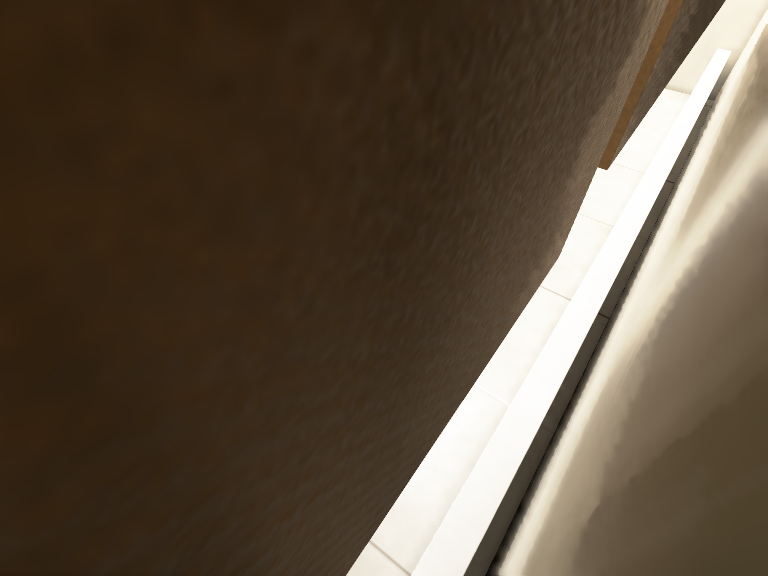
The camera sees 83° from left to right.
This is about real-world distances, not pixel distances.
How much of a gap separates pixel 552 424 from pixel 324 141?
49.23 inches

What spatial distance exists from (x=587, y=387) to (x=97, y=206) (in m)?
1.048

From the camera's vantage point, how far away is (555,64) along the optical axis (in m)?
0.246

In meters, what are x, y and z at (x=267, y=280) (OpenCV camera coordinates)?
(-0.032, -0.002, 0.120)

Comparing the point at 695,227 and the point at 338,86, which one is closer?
the point at 338,86

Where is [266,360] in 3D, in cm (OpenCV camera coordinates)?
(-3.7, 2.3, 13.7)

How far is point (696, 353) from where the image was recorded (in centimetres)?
33.5

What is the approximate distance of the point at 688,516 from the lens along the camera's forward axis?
0.692 ft

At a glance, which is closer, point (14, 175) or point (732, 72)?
point (14, 175)

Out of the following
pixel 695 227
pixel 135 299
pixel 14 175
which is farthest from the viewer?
pixel 695 227

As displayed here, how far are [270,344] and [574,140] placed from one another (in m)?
0.366

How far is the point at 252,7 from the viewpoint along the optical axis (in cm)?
8.0

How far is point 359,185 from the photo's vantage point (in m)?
0.136

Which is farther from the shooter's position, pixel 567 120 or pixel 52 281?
pixel 567 120

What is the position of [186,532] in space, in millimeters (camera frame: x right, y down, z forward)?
(-66, 82, 145)

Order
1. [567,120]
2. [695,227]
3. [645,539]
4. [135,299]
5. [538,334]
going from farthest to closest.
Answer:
[538,334]
[695,227]
[567,120]
[645,539]
[135,299]

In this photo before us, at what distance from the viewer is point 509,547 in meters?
0.802

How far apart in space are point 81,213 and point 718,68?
118.26 inches

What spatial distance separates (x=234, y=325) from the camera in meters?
0.117

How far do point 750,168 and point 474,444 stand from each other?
0.869 meters

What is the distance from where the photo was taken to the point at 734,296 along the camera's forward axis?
0.319 meters

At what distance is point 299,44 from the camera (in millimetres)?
92

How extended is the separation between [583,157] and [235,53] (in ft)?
1.586
